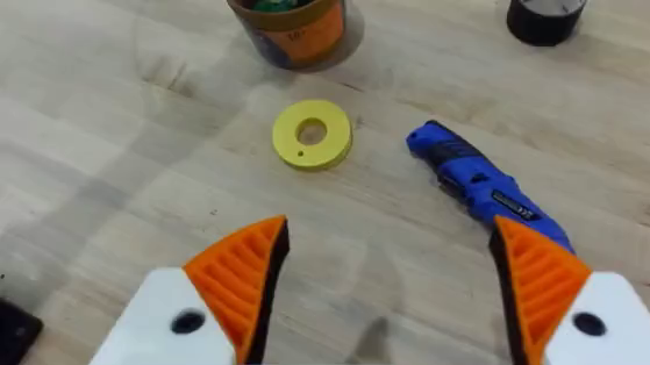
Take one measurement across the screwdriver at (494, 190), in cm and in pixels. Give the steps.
Actual size: about 5.6 cm
Opposite edges: (470, 213), (509, 176)
Apparent size = sqrt((509 - 470)^2 + (213 - 176)^2) = 54 px
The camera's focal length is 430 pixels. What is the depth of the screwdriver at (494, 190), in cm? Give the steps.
Depth = focal length * actual size / apparent size = 430 * 5.6 / 54 = 44.6 cm
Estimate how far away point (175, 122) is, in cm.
51.6
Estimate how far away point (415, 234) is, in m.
0.45
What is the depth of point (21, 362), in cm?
41.9
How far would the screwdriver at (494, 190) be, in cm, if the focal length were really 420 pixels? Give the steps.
Depth = focal length * actual size / apparent size = 420 * 5.6 / 54 = 43.6 cm
